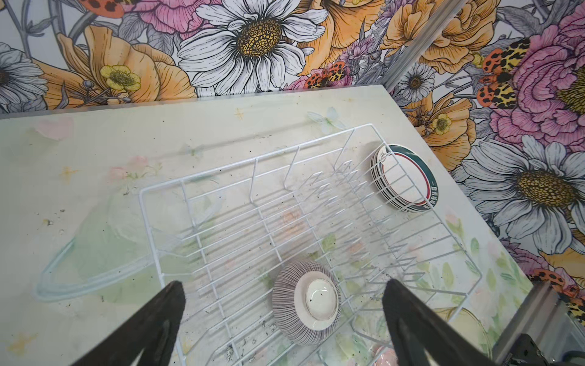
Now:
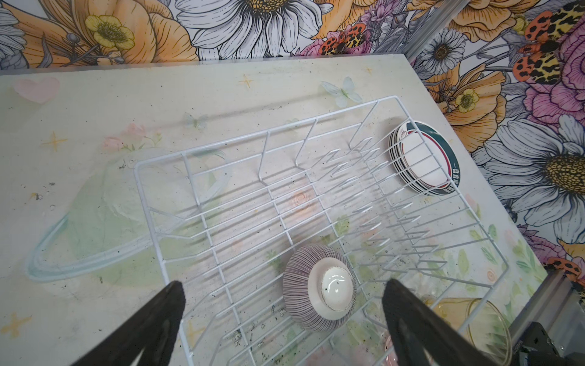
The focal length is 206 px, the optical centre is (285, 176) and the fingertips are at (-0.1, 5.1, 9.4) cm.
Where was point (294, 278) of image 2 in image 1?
[282, 291]
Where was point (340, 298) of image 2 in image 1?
[324, 308]
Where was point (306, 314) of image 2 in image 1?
[293, 326]
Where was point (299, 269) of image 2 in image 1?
[287, 283]
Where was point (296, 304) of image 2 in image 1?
[283, 317]
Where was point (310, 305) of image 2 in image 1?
[296, 316]
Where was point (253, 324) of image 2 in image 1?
[245, 340]
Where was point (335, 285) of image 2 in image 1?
[319, 296]
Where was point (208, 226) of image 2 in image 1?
[203, 245]
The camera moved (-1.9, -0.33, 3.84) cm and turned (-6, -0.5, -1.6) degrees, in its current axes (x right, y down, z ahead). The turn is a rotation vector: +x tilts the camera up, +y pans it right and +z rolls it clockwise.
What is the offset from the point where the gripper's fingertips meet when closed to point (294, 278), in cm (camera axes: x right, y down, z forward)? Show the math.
Match in image 1: (282, 291)
Lens distortion: small
Without the rotation = (282, 291) rotated by (6, 0.5, 1.6) degrees = (281, 264)
Disparity in y = 264 - 278 = -14 px
Pixels from centre = 264 - 176 = 88 px
Depth = (focal length × move down - pixels from centre × move ahead) / disparity = (206 × (-0.33) - 88 × 3.84) / (-14) = (-67.98 - 337.92) / (-14) = -405.9 / (-14) = 29.0 cm
Right of the camera ≈ 1.3 cm
Down from the camera ≈ 13.5 cm
From the fingertips = (right, down, depth) - fingertips = (1.3, 13.5, 29.0) - (-0.1, 5.1, 9.4) = (1.4, 8.4, 19.6) cm
Between the fingers? no
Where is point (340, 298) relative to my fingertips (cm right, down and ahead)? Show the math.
Match in image 1: (324, 308)
Lens distortion: small
Without the rotation = (324, 308) rotated by (6, 0.5, 1.6) degrees = (320, 281)
Disparity in x = 320 - 340 = -20 px
Pixels from centre = 320 - 285 = 35 px
Depth = (focal length × move right - pixels from centre × move ahead) / disparity = (206 × (-1.9) - 35 × 3.84) / (-20) = (-391.4 - 134.4) / (-20) = -525.8 / (-20) = 26.3 cm
Right of the camera ≈ 7.1 cm
Down from the camera ≈ 14.7 cm
From the fingertips = (right, down, depth) - fingertips = (7.1, 14.7, 26.3) - (-0.1, 5.1, 9.4) = (7.2, 9.6, 16.9) cm
Between the fingers? no
